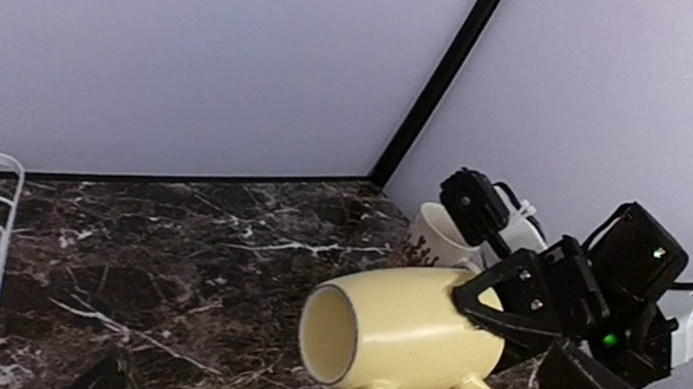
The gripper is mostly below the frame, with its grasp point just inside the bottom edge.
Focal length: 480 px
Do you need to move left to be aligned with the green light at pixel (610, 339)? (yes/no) No.
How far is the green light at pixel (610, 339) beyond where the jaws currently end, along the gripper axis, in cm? 15.5cm.
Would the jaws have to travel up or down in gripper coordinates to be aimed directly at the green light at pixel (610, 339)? Down.
